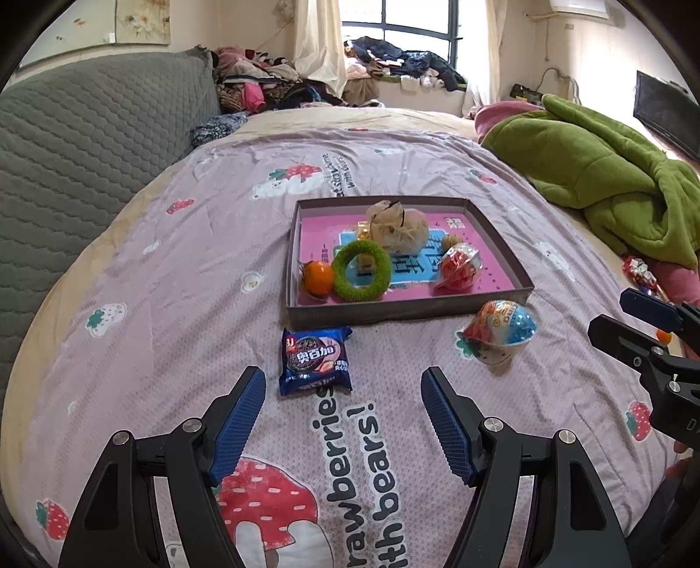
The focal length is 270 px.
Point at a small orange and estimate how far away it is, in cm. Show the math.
Location: (318, 276)
Edges: (317, 297), (319, 261)
Size in the image = sqrt((319 - 317)^2 + (297 - 261)^2) = 36 px
Real size: about 4.0 cm
Depth = focal length * real size / size in the image = 270 * 4.0 / 36 = 30.0 cm
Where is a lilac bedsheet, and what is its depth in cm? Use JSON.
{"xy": [175, 280], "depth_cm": 32.1}
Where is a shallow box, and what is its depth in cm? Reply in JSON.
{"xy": [394, 311], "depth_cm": 27.8}
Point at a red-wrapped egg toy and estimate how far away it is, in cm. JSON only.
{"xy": [458, 268], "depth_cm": 28.0}
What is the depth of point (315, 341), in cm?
24.8
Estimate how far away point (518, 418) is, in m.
0.19
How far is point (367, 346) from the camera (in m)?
0.27
